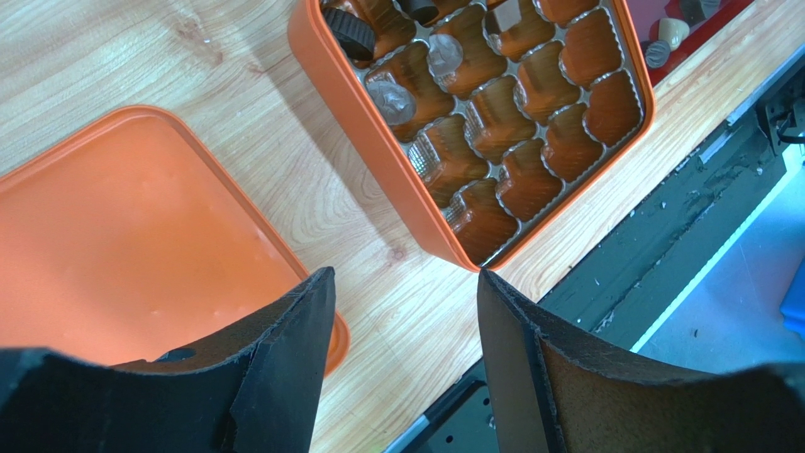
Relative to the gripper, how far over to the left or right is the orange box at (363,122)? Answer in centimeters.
2.3 cm to the left
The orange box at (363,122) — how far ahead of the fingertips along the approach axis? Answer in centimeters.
9.9 cm
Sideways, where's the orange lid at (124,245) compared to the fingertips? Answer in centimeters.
14.7 cm to the left
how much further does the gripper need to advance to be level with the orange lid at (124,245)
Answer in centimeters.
4.6 cm
